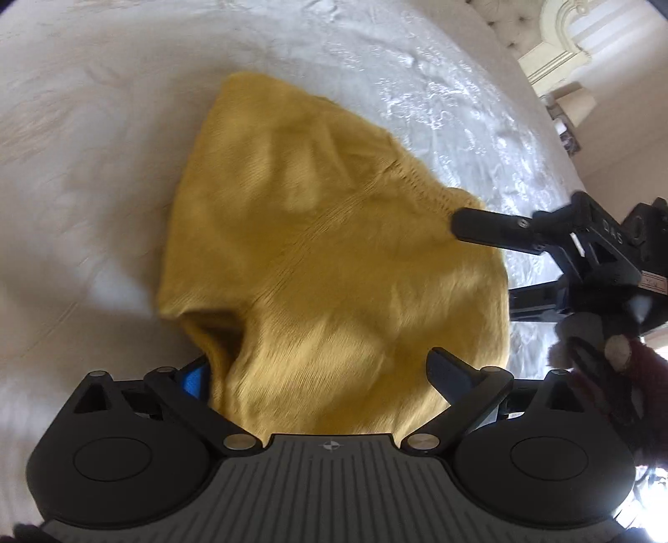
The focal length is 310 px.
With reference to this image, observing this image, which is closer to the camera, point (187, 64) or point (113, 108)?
point (113, 108)

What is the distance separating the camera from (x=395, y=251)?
164 millimetres

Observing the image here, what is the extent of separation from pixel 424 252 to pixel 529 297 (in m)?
0.10

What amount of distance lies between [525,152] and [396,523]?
0.74m

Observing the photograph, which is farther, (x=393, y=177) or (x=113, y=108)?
(x=393, y=177)

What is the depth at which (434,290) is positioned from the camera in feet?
0.51

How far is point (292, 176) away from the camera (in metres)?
0.15

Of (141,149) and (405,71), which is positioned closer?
(141,149)

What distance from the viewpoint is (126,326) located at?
0.10 m

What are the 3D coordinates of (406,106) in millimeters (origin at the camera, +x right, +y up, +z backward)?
(77, 177, -277)

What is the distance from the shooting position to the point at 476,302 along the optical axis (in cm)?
15.8

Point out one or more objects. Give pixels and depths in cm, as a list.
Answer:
- mustard-yellow knitted garment (334, 250): 14.9 cm
- white embroidered bedspread (104, 166): 10.8 cm

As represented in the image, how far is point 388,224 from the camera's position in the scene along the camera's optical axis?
0.17 m

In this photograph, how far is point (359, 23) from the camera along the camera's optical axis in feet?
1.07

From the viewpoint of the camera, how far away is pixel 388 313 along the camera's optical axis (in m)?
0.15

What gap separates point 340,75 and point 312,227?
0.586ft

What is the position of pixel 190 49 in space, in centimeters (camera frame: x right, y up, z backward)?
(-9.8, 15.9, -15.5)
